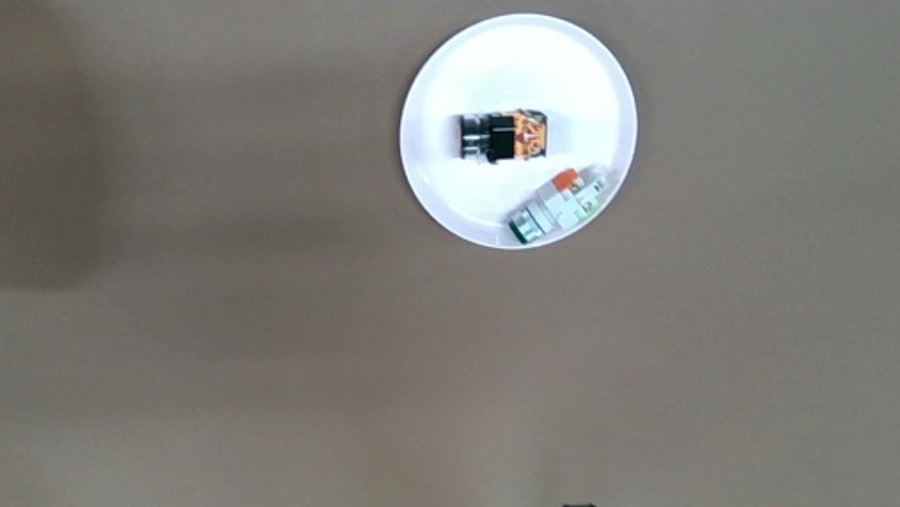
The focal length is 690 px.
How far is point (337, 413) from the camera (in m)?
0.65
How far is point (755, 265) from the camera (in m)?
0.59
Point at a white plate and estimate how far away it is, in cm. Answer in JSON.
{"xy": [509, 62], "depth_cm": 52.7}
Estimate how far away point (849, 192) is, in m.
0.56
